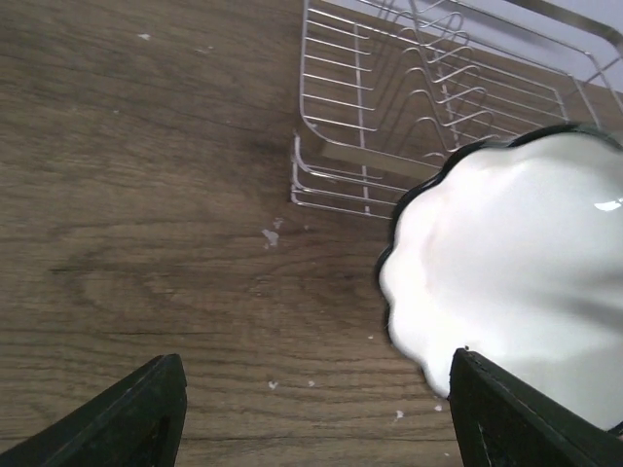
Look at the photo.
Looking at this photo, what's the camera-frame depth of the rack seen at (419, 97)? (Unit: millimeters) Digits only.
459

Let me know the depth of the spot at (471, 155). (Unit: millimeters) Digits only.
162

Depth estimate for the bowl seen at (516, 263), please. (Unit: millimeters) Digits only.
182

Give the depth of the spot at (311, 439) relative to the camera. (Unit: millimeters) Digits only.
247

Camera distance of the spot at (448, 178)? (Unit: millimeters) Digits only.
167

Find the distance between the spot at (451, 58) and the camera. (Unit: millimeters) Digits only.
526

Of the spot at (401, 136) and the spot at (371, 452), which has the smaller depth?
spot at (371, 452)

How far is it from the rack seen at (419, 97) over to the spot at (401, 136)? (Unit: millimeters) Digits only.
77

